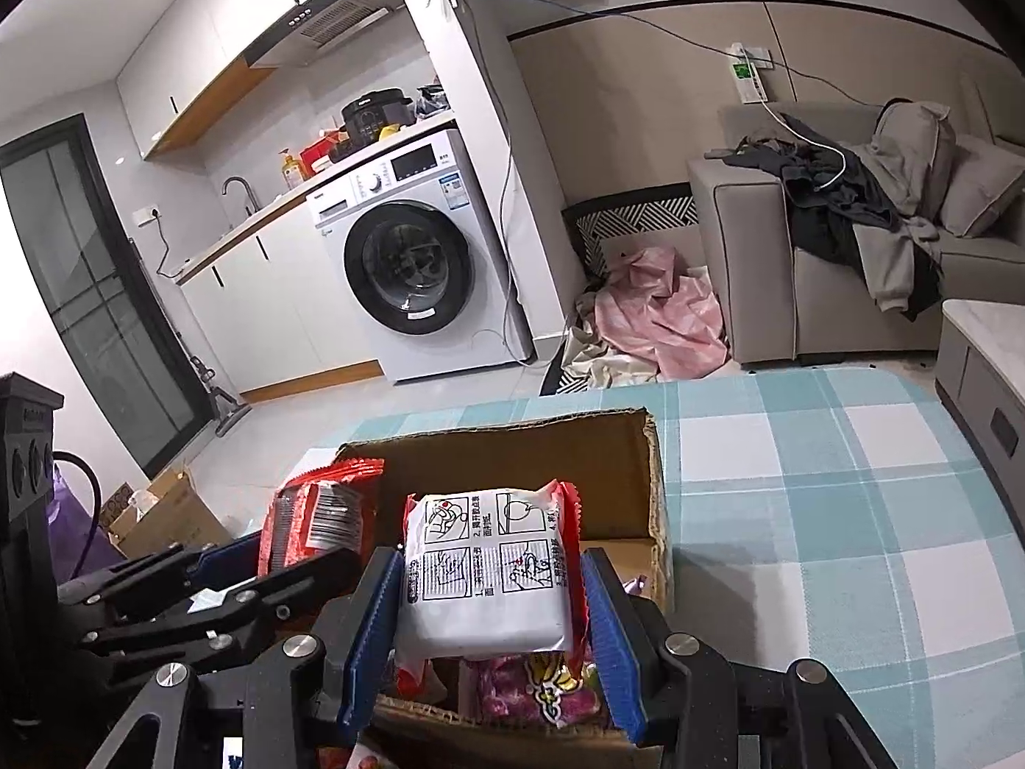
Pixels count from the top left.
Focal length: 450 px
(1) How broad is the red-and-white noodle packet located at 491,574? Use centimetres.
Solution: 4.0
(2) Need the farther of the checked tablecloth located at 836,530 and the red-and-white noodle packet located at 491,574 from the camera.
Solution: checked tablecloth
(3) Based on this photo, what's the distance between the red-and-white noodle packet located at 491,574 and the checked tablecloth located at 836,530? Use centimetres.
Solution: 23.7
